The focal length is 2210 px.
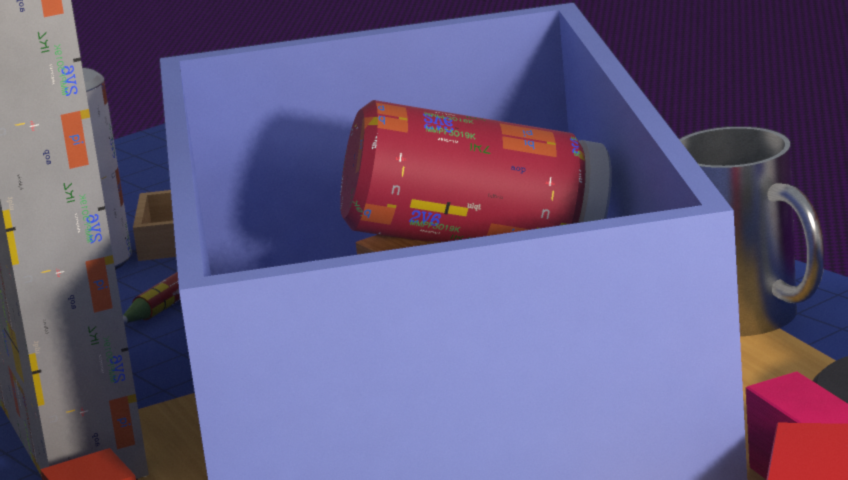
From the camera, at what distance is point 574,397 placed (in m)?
1.056

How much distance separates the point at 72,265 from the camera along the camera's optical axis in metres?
1.158

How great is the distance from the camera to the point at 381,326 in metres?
1.029

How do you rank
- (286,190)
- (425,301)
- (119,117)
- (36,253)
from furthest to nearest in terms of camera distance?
(119,117) > (286,190) > (36,253) > (425,301)

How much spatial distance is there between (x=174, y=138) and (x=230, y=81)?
154 millimetres

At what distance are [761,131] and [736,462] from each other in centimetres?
29.8

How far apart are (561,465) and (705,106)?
334.4 cm

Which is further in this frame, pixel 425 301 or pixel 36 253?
pixel 36 253

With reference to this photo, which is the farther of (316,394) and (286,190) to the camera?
(286,190)

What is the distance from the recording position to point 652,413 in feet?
3.493

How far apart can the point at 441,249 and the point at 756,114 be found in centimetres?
332.9

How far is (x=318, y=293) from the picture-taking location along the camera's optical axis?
1019 mm

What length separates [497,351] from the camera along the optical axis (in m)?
1.042

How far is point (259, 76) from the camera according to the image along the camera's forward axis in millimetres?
1361

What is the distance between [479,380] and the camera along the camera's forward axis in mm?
1046

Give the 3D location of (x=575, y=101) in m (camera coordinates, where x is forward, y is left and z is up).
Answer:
(1.359, -0.093, 0.085)

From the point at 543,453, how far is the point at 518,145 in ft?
0.699

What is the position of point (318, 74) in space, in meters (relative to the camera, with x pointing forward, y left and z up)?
(1.366, 0.065, 0.102)

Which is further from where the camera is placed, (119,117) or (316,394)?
(119,117)

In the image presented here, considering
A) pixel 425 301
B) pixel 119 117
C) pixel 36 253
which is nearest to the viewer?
pixel 425 301

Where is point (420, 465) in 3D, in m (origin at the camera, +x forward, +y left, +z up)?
(1.058, 0.002, -0.108)

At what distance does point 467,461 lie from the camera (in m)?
1.061

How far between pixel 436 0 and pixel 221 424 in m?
4.287
